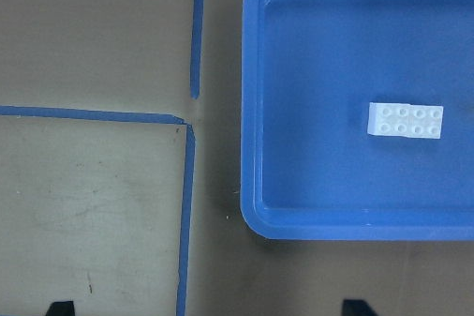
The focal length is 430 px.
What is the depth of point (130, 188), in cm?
47.3
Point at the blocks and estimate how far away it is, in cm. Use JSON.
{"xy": [407, 120], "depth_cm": 42.7}
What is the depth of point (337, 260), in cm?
47.1
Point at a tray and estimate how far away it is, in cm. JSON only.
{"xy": [342, 226], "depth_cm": 43.8}
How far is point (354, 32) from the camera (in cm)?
43.9
